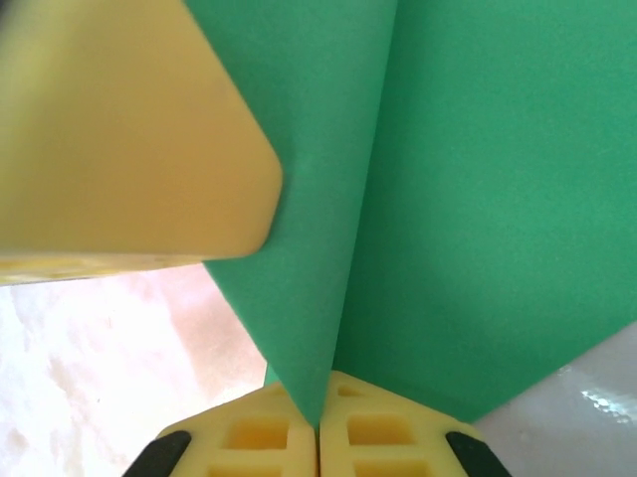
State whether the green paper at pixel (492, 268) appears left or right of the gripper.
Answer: right
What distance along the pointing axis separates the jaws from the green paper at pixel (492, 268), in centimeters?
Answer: 1.3 centimeters
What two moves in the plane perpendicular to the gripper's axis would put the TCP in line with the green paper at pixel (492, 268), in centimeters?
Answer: right: 4.1 centimeters, up: 2.6 centimeters
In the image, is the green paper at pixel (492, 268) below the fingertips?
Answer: no
